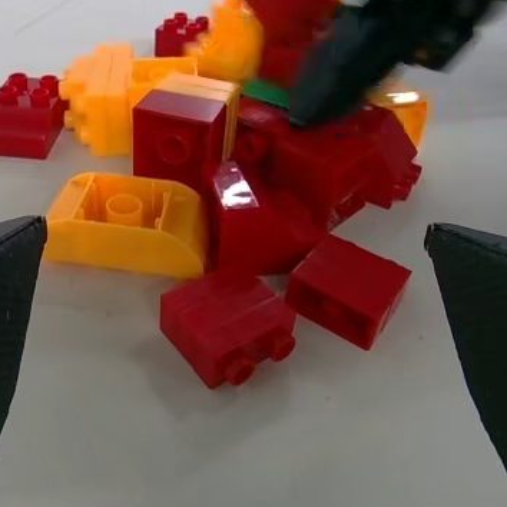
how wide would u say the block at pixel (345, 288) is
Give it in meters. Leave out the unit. 0.032
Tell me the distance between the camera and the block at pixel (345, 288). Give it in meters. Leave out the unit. 0.180
